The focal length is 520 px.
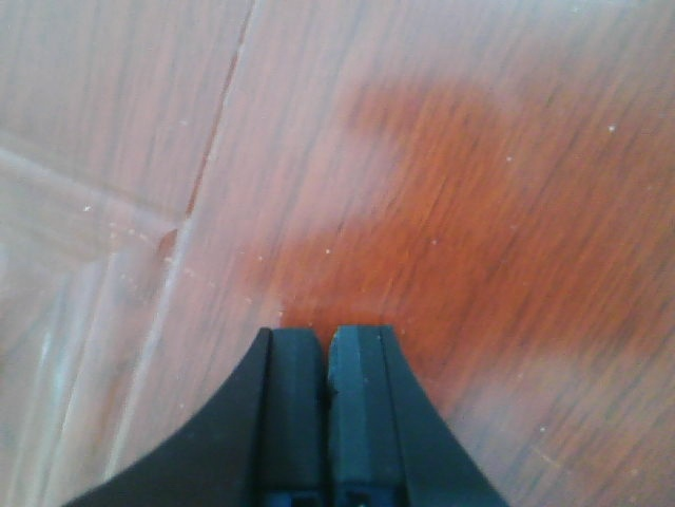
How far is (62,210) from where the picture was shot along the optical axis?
5.23 inches

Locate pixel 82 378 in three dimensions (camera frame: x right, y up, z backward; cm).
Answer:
(-6.6, -4.1, -14.5)

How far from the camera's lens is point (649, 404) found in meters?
0.11

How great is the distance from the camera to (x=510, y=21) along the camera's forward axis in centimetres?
10.0

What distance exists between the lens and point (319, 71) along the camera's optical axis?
109 mm

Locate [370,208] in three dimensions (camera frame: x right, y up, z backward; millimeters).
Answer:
(10, 5, -113)

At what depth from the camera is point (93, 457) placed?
0.497ft

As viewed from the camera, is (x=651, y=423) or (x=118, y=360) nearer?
(x=651, y=423)

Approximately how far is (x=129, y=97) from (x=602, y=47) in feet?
0.33

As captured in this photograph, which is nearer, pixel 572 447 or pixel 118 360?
pixel 572 447

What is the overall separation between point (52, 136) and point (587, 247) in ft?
0.40

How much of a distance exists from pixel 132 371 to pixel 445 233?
0.09m

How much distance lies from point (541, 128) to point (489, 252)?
0.088 feet

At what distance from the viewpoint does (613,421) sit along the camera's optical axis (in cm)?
11.3

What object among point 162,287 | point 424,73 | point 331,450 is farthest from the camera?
point 162,287

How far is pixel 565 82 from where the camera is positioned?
99 millimetres

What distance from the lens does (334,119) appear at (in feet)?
0.36

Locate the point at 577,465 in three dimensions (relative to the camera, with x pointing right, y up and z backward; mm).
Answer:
(56, -52, -117)

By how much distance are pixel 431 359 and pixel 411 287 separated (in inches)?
0.70

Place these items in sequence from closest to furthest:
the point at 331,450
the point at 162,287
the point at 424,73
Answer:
the point at 331,450, the point at 424,73, the point at 162,287

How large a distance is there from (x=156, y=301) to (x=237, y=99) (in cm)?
5.5

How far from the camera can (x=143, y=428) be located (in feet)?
0.47
